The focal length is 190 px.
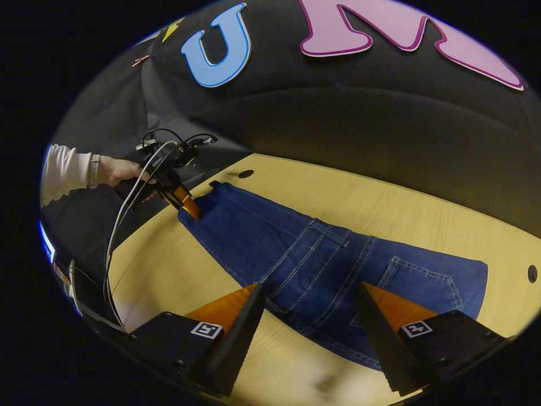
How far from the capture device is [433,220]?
0.238 metres

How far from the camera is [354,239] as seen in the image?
219 mm

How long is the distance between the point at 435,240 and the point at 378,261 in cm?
15.1

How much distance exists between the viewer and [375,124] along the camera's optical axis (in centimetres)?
25.6

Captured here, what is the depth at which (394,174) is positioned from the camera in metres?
0.322

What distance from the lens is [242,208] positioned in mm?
425

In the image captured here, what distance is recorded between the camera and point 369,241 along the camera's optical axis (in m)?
0.209

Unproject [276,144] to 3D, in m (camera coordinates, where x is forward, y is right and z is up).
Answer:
(0.547, 0.013, 0.210)

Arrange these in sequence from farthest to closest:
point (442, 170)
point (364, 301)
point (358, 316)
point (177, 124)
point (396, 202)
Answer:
point (177, 124), point (396, 202), point (442, 170), point (358, 316), point (364, 301)

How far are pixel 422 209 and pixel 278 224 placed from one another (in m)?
0.301

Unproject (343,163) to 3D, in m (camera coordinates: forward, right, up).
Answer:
(0.420, 0.181, 0.115)

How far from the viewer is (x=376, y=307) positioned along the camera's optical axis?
8.4 cm

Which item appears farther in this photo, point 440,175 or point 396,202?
point 396,202

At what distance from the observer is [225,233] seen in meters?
0.376

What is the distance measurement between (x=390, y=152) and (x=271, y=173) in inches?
13.70

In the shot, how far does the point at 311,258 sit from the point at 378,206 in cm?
20.7

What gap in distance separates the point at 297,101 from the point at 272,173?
259 mm

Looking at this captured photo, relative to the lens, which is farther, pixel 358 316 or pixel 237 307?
pixel 358 316

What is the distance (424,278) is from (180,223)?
1.799ft

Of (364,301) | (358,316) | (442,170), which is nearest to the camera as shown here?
(364,301)

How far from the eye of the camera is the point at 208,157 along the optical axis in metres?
0.804

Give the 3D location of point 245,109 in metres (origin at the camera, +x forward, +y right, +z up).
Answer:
(0.474, -0.088, 0.315)

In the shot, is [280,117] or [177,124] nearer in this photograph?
[280,117]
